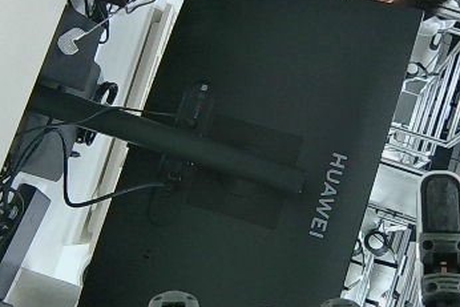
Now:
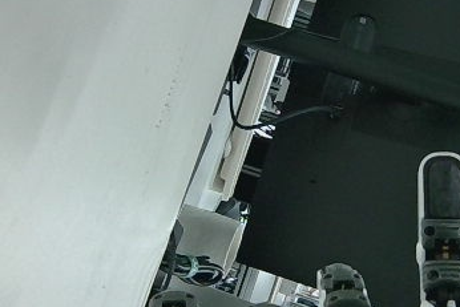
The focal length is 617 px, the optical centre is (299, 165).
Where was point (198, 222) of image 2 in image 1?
[37, 293]
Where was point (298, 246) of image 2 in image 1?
out of view
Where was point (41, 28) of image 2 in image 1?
out of view
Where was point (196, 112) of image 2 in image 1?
out of view
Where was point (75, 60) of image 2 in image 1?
out of view
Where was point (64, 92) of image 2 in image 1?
out of view
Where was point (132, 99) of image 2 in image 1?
out of view
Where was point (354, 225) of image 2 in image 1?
hidden
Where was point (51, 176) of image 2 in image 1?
out of view
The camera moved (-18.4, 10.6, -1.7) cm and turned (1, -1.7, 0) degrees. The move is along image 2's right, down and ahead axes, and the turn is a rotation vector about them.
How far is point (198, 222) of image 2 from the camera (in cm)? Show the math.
Match in image 1: (37, 293)
Lens distortion: small
With the camera's turn undone = (37, 293) rotated by (-1, 1.7, 0) degrees = (57, 303)
Parallax in x = 57 - 198 = -141 px
Pixels from centre = 57 - 299 = -242 px
Depth = (focal length * move right - pixels from centre * move ahead) / parallax = (617 * (-18.4) - (-242) * (-1.7)) / (-141) = (-11352.8 - 411.4) / (-141) = -11764.2 / (-141) = 83.4 cm
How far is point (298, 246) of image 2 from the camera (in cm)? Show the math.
Match in image 1: out of view, so can't triangulate
Depth by eye ≈ 78.3 cm
